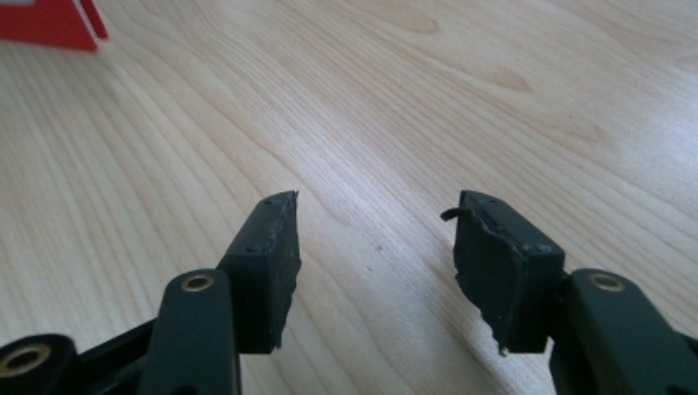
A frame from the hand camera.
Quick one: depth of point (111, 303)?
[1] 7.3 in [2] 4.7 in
2

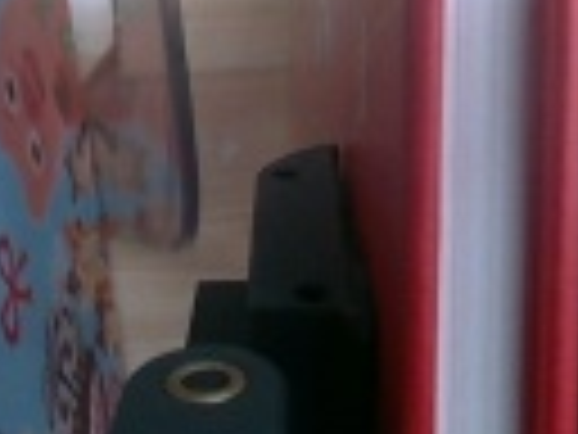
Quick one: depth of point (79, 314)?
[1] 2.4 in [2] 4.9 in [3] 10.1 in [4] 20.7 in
3

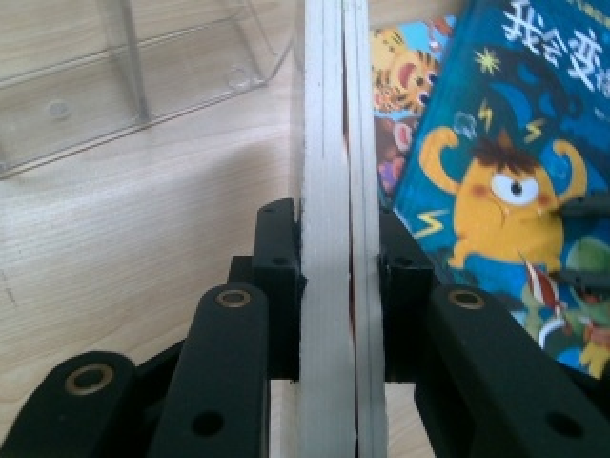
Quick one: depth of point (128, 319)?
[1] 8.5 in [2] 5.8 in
1

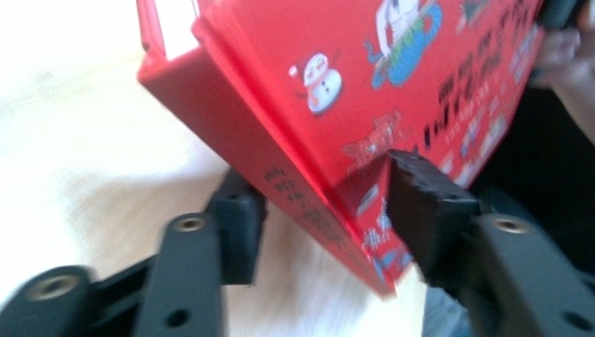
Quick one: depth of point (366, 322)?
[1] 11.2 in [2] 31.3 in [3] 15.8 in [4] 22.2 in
1

